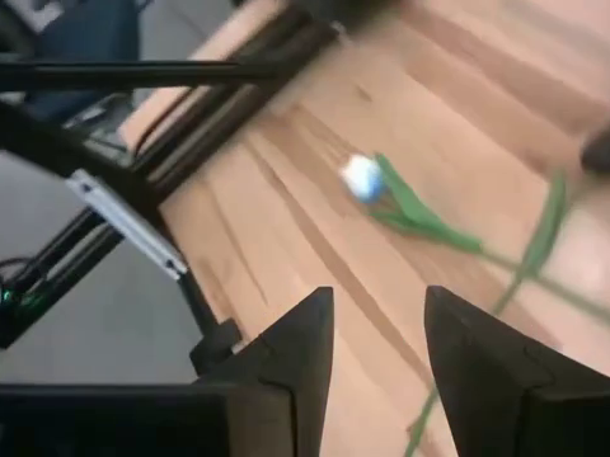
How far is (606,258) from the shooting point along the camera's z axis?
28.9cm

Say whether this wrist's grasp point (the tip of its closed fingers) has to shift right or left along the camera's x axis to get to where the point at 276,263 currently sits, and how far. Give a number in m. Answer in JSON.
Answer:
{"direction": "left", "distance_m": 0.048}

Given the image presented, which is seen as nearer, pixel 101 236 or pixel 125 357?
pixel 101 236

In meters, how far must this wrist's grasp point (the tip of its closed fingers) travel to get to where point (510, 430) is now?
0.050

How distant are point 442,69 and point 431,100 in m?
0.038

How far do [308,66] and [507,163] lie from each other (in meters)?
0.268

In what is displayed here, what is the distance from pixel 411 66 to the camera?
0.431m

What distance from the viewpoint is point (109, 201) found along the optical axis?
0.457 metres

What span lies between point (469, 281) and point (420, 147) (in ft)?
0.459

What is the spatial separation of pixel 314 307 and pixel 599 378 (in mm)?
53

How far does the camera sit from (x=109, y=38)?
1334mm

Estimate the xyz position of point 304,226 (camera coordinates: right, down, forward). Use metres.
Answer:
(0.000, -0.002, 0.423)

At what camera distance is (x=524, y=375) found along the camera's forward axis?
0.059m

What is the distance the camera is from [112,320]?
1669 millimetres

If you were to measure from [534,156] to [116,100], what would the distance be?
136.5cm

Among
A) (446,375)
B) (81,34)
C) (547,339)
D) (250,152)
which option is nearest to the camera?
(446,375)

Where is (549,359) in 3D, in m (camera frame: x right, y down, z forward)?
(0.040, 0.021, 0.064)

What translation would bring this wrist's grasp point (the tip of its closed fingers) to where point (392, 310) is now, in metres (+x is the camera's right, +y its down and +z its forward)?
(0.056, 0.052, 0.245)

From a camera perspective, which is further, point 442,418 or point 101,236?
point 101,236

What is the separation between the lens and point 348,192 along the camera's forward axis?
0.413 metres

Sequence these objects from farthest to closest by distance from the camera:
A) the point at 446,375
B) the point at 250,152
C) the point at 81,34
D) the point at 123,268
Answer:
the point at 123,268, the point at 81,34, the point at 250,152, the point at 446,375

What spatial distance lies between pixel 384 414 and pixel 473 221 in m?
0.177

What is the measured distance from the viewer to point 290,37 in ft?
1.671

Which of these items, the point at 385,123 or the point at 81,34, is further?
the point at 81,34

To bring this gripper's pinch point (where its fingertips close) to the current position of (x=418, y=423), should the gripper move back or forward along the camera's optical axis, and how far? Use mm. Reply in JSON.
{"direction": "forward", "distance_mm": 204}

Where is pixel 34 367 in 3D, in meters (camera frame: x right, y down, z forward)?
(-1.103, 0.571, 1.780)

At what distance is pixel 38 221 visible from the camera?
2.177 m
